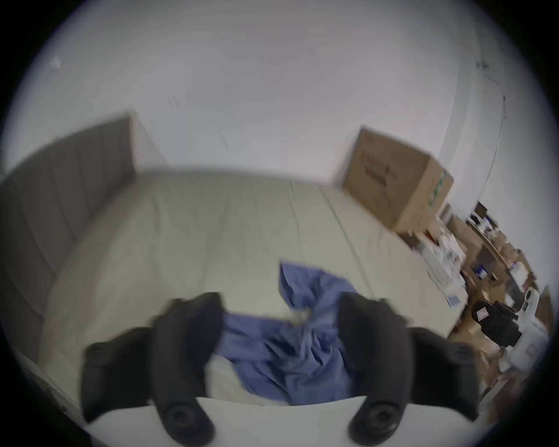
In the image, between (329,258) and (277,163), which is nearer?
(329,258)

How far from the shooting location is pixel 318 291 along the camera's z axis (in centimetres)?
38.9

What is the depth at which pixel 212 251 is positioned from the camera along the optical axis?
1.471 ft

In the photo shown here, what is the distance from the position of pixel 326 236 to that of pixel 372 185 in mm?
631

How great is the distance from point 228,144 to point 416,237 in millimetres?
1369

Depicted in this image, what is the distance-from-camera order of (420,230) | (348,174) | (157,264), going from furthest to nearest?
(348,174)
(420,230)
(157,264)

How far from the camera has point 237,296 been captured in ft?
1.178

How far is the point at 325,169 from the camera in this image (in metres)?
1.167

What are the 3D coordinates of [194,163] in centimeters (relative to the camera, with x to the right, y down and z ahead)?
(-52.5, -37.9, 89.6)

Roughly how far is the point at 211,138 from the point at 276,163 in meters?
0.444

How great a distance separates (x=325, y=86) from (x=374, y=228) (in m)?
0.915

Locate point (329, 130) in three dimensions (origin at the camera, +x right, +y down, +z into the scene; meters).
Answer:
(0.336, -0.636, 0.980)

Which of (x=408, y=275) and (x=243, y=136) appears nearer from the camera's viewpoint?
(x=408, y=275)

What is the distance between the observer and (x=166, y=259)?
38.0cm

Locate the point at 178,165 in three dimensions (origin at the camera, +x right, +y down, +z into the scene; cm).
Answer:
(-63.0, -36.7, 86.8)

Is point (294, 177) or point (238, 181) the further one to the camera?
point (294, 177)

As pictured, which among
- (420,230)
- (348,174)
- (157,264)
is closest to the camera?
(157,264)

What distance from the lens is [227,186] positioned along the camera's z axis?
0.783 metres

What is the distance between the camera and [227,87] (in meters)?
0.674

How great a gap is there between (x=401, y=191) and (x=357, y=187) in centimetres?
37.1

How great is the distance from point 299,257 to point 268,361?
32.0 cm

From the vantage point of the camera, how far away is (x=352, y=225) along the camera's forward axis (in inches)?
30.02

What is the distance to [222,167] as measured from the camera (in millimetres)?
969
